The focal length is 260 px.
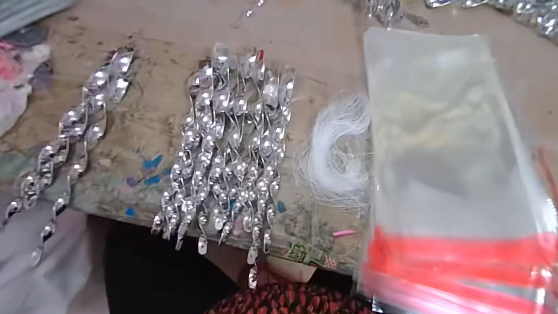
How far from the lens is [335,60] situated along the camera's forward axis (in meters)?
0.470

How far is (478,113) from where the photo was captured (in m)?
0.416

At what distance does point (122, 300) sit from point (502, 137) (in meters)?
0.642

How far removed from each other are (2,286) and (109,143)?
408 millimetres

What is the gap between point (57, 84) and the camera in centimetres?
44.1

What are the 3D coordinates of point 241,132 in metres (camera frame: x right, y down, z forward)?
(-0.056, -0.037, 0.385)

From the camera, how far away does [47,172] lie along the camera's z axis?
36.1 centimetres

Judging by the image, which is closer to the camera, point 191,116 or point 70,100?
point 191,116

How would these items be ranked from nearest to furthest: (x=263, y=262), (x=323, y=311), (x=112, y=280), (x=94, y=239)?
(x=323, y=311) → (x=112, y=280) → (x=94, y=239) → (x=263, y=262)

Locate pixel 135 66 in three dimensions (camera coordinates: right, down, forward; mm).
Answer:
(-251, -158, 451)

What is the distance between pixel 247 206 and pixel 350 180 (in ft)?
0.509

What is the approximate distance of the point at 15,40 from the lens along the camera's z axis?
464mm

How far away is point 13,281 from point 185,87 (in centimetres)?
52.6

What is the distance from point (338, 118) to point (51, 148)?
421mm

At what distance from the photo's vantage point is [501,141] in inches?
15.67

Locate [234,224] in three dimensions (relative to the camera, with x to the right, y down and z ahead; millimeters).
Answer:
(-61, 92, 353)

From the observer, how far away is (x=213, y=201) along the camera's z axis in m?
0.362

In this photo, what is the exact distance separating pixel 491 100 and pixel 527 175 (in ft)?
0.427

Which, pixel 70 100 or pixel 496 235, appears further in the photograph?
pixel 70 100

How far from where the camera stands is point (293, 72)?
1.403 ft

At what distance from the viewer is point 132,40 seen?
47.6 cm

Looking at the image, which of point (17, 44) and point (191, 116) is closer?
point (191, 116)

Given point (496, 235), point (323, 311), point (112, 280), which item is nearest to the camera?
point (323, 311)
